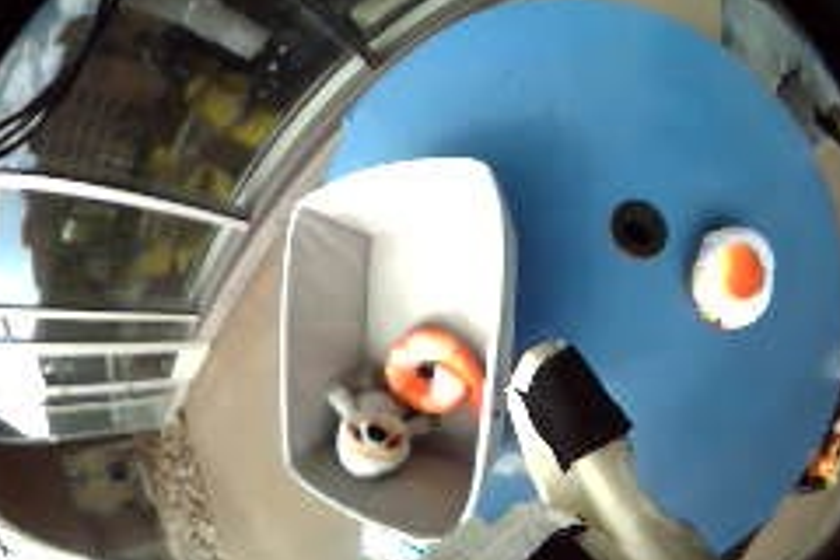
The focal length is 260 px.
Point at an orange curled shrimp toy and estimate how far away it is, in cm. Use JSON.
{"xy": [435, 372], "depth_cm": 32.7}
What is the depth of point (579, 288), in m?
0.279
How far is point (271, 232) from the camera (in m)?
1.678
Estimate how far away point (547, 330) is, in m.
0.297
